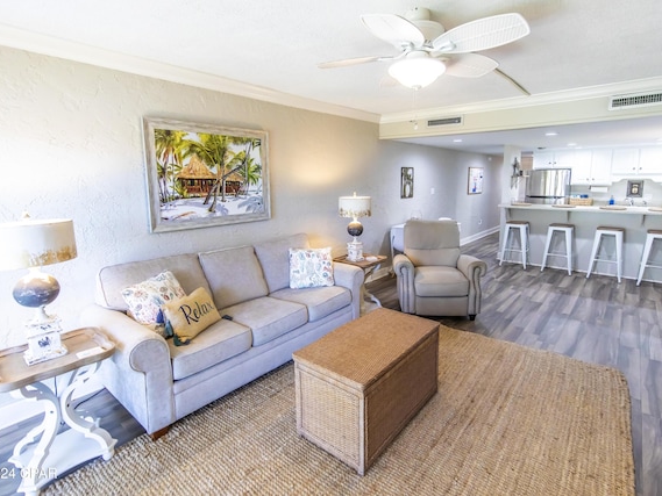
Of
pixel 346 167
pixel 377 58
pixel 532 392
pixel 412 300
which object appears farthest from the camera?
pixel 346 167

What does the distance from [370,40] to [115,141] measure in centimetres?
192

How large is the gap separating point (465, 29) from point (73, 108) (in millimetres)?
2463

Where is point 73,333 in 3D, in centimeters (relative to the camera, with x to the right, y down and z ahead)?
(-154, 52, 223)

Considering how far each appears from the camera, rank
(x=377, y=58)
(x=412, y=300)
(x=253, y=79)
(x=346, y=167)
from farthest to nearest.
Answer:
(x=346, y=167) → (x=412, y=300) → (x=253, y=79) → (x=377, y=58)

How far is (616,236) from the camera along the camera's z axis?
5019 millimetres

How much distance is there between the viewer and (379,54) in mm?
2542

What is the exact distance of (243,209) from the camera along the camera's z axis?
3509 millimetres

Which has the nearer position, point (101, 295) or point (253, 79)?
point (101, 295)

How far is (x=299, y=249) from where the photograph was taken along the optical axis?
3.68m

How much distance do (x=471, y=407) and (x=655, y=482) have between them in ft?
3.03

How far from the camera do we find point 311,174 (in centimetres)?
418

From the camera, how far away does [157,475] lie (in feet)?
6.24

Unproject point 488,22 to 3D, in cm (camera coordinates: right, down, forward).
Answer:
(66, -95, 148)

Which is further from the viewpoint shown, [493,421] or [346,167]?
[346,167]

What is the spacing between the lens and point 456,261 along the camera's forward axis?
4.13 m

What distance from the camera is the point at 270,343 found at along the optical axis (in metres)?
2.74

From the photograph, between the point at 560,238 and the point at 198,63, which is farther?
the point at 560,238

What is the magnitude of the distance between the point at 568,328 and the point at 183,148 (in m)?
3.97

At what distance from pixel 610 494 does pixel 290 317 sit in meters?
2.11

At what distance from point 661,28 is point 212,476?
3.51m

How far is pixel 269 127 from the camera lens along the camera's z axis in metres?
3.66

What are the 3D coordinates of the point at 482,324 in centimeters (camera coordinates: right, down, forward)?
(157, 79, 365)
